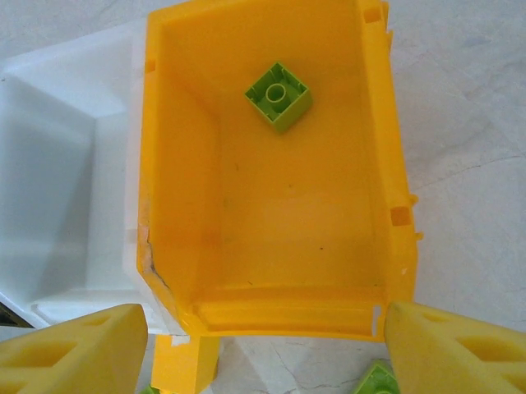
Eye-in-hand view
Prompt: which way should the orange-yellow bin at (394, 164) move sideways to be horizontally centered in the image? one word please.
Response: Left.

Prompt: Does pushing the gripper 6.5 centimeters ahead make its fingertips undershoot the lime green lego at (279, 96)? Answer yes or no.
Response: Yes.

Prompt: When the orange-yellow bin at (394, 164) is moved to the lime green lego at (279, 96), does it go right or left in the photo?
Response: Left.

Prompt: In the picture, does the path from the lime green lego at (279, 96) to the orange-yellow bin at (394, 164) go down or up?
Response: Down.

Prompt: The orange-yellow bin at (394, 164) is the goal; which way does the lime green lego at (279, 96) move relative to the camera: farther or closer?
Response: Closer.

